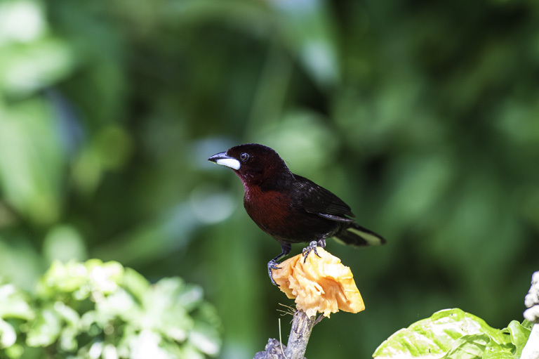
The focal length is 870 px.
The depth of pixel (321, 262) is 64.8 cm.
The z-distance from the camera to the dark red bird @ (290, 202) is 71.5 cm.
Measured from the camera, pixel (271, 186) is 71.5 cm away.
